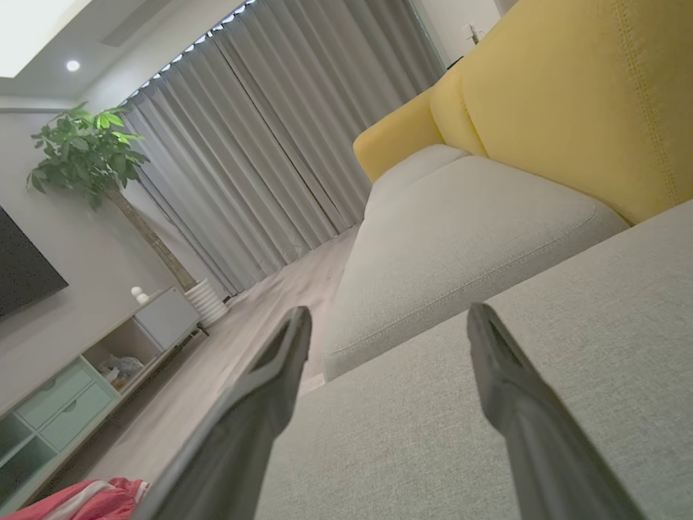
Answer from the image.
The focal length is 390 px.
(1) distance camera pixel (411, 307)
Solution: About 61.9 cm.
(2) distance camera pixel (621, 219)
Solution: About 55.9 cm.
(3) distance camera pixel (281, 357)
Solution: About 9.4 cm.
(4) distance camera pixel (339, 247)
Solution: About 321.7 cm.
(5) distance camera pixel (99, 181)
Solution: About 324.7 cm.
